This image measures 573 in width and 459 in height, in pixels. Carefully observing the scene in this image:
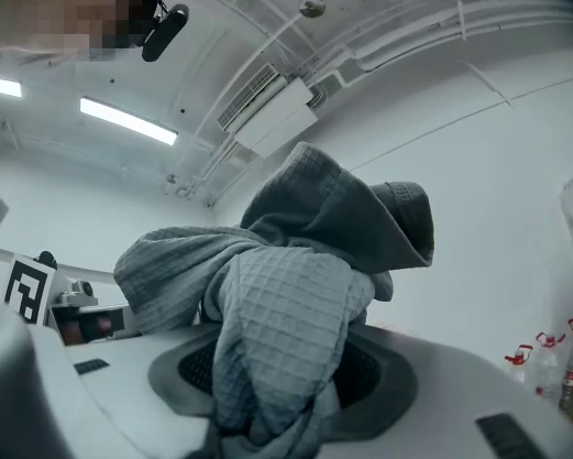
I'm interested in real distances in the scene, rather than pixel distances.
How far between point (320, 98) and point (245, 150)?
1455 millimetres

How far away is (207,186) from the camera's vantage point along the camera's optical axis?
2.94m

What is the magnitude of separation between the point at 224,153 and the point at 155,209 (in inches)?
65.03

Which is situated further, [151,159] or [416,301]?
[151,159]

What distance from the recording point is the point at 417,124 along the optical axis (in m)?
1.13

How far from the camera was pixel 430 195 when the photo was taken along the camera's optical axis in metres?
1.02

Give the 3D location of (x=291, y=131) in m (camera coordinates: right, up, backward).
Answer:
(0.074, 1.170, -1.829)

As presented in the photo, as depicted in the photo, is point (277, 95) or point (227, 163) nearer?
point (277, 95)

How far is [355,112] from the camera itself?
160.7cm

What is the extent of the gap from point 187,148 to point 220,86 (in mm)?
906

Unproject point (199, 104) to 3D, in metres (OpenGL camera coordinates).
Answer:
(-1.135, 1.679, -1.747)

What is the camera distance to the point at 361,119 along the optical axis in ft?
5.06

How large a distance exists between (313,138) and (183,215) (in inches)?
105.32

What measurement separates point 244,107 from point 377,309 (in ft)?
7.41

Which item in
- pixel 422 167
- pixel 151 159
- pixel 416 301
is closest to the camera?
pixel 416 301

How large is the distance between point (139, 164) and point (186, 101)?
4.796 feet

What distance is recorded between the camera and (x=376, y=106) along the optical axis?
4.714ft

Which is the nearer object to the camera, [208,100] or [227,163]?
[208,100]

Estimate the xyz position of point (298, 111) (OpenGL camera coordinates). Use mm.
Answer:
(142, 1279, -1597)

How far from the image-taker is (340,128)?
1.71 metres

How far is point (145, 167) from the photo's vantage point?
7.472 ft

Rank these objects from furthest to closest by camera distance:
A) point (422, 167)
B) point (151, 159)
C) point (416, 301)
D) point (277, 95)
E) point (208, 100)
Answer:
point (151, 159) → point (208, 100) → point (277, 95) → point (422, 167) → point (416, 301)

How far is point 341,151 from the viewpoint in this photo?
5.399 ft
